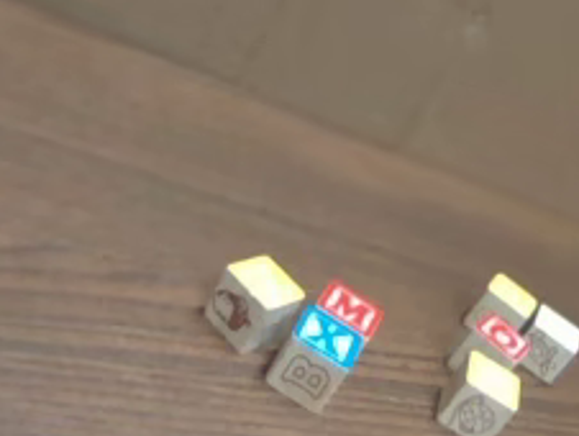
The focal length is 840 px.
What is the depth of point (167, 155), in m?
0.496
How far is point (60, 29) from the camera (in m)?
0.553
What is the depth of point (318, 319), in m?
0.383
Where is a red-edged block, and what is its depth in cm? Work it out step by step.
Pixel: (344, 303)
Edges: (324, 290), (377, 326)
Span in the image = √((377 - 324)² + (326 - 290)²) = 64 px
Actual span ≈ 3.1 cm
Distance = focal length × actual span / span in the image = 840 × 3.1 / 64 = 40.7 cm
